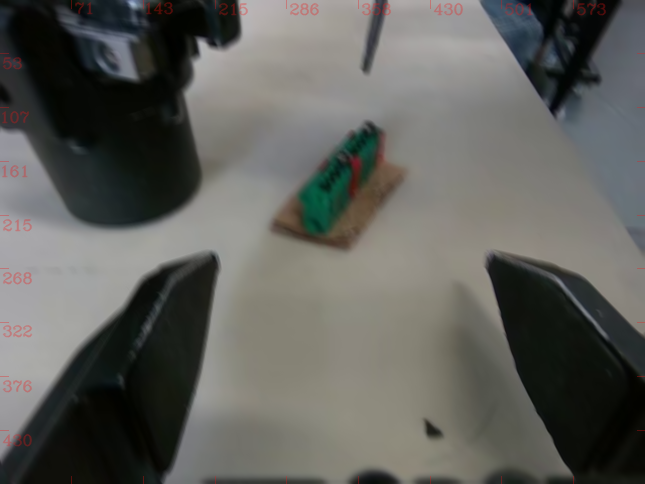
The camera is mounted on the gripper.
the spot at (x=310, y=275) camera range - 11.6 centimeters
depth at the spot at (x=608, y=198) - 14.5 centimeters
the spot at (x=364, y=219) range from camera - 13.0 centimeters
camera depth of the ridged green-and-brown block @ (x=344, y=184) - 12.5 centimeters
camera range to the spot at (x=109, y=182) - 11.6 centimeters
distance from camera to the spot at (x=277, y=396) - 8.9 centimeters
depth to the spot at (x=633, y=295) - 11.0 centimeters
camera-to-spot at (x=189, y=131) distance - 13.4 centimeters
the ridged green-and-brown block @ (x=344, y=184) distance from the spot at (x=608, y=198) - 10.2 centimeters
